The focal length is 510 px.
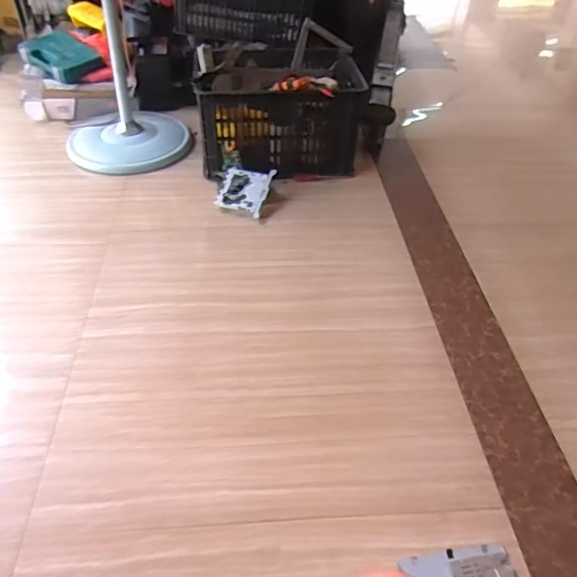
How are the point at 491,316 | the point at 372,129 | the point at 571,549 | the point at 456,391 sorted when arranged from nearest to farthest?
1. the point at 571,549
2. the point at 456,391
3. the point at 491,316
4. the point at 372,129

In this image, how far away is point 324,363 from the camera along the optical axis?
1091 millimetres

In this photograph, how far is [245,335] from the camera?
3.728 feet

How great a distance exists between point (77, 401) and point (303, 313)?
1.697 ft

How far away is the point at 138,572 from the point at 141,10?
1.766m

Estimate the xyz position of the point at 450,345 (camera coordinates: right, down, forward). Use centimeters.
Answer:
(36.3, 12.8, 114.0)

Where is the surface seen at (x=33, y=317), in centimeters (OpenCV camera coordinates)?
(-59.8, 6.8, 118.9)

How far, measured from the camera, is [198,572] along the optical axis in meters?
0.798

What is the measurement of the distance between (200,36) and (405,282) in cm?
126.5

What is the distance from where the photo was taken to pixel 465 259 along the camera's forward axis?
4.471 ft

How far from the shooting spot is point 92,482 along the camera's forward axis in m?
0.882

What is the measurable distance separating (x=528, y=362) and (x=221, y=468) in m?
0.696

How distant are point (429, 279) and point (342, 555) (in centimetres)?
71.8

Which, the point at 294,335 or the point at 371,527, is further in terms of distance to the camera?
the point at 294,335

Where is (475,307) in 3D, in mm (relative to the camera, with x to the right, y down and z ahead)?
(453, 45, 1228)

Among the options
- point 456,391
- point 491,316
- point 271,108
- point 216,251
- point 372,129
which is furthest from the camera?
point 372,129

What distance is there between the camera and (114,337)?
1133 millimetres

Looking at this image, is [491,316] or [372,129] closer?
[491,316]

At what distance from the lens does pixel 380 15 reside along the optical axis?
7.490 ft

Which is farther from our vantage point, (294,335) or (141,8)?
(141,8)

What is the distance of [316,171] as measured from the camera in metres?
1.633

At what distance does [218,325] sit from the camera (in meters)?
1.158

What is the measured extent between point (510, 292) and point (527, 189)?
44.9 centimetres
